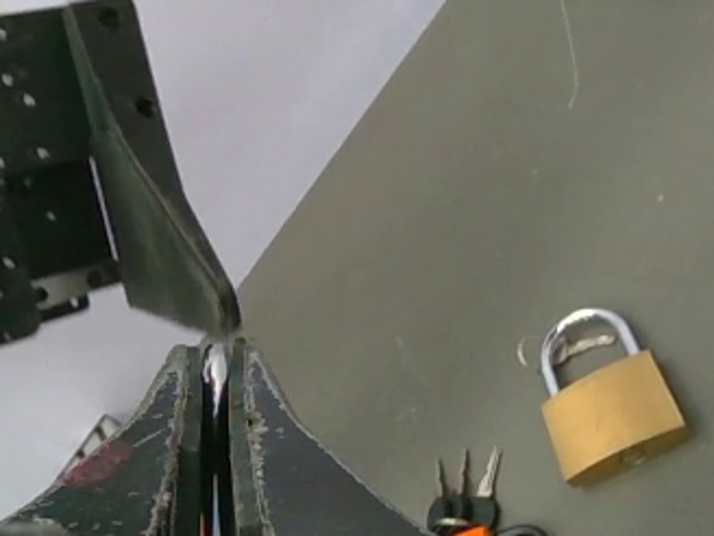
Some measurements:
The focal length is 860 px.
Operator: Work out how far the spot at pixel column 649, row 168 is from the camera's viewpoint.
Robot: About 21.8 inches
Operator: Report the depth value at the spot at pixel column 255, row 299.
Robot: About 30.4 inches
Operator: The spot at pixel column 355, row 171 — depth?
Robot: About 30.6 inches
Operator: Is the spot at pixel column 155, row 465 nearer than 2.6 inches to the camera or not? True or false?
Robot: False
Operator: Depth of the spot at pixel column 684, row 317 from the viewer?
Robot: About 19.0 inches
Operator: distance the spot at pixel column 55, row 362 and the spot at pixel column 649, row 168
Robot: About 21.4 inches
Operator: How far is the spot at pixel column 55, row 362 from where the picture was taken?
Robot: About 31.0 inches
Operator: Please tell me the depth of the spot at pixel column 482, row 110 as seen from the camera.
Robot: About 27.7 inches
